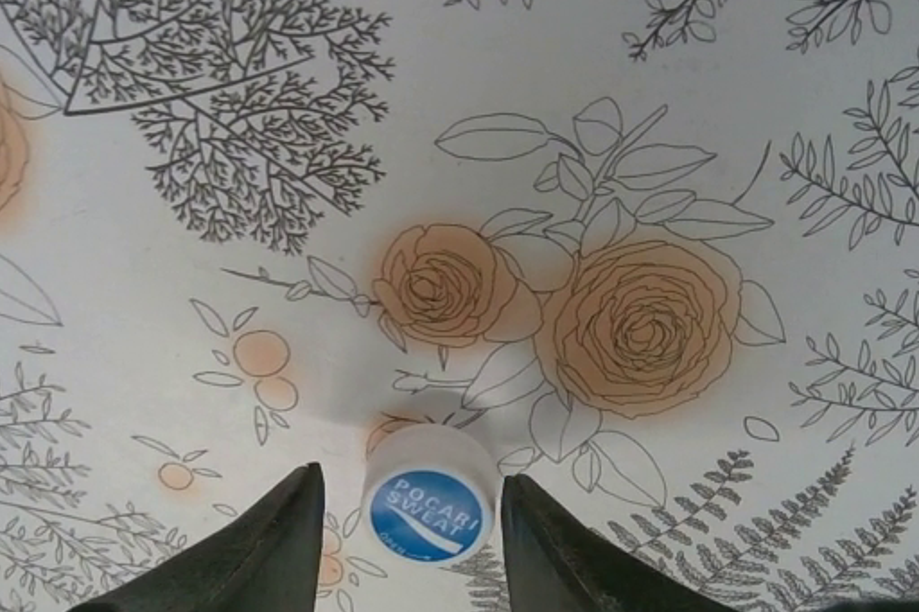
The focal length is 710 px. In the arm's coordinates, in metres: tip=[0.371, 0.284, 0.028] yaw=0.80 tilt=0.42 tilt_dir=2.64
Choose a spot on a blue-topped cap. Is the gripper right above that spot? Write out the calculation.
Blue-topped cap: pixel (426, 505)
Spot straight below the gripper: (411, 484)
Offset right in the picture ≈ 0.004 m
Offset up in the picture ≈ -0.001 m
Picture right, in the arm's axes = (cos(yaw), sin(yaw)) = (cos(0.80), sin(0.80)) = (0.697, 0.717)
Picture up, in the arm's axes = (-sin(yaw), cos(yaw)) = (-0.717, 0.697)
Move = offset right · picture right + offset up · picture up = 0.004 · (0.697, 0.717) + (-0.001) · (-0.717, 0.697) = (0.004, 0.002) m
Target = tip + move = (0.371, 0.284) + (0.004, 0.002) = (0.375, 0.286) m
Length of the move = √(0.004² + 0.002²) = 0.004 m
Lined up (within 0.02 m)? 0.004 < 0.02, so yes
